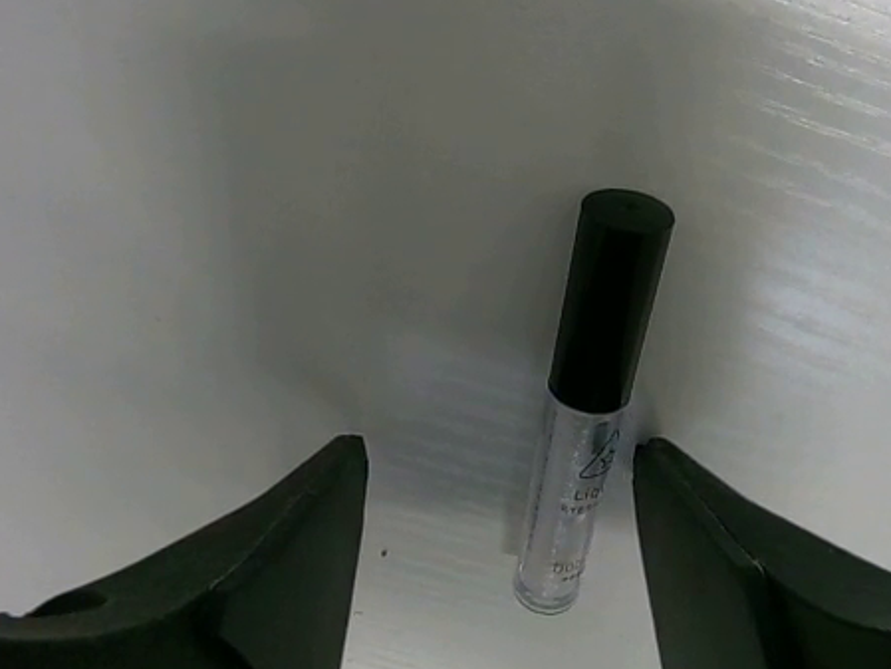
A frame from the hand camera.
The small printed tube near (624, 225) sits 0.057 m from the gripper's fingertips.
